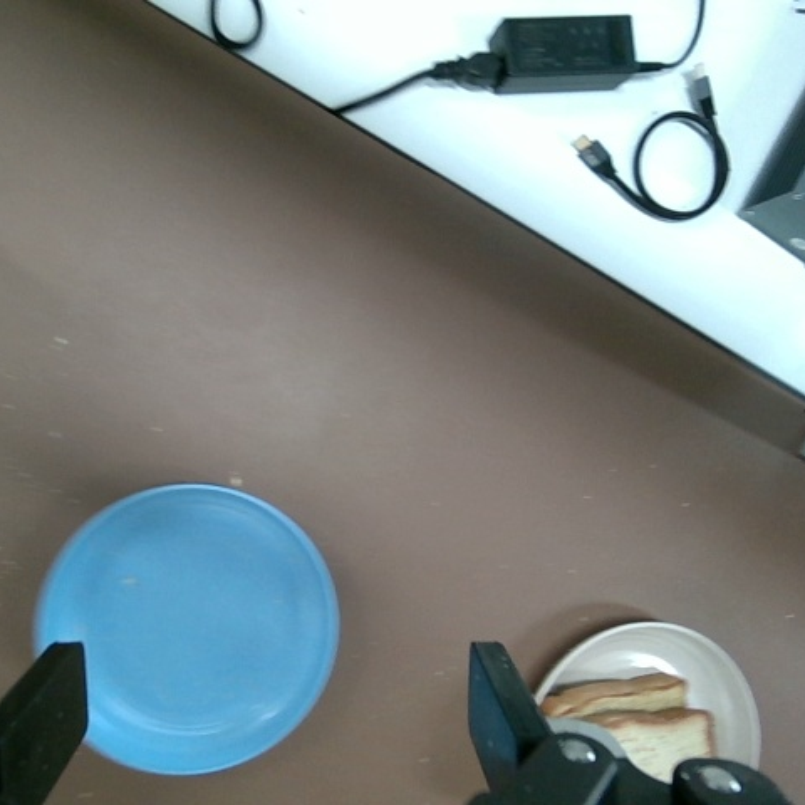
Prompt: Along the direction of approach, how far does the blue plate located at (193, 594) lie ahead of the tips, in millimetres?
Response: 286 millimetres

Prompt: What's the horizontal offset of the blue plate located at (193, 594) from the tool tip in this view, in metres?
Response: left 0.080 metres

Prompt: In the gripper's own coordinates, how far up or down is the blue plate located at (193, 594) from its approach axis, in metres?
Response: down 0.093 metres

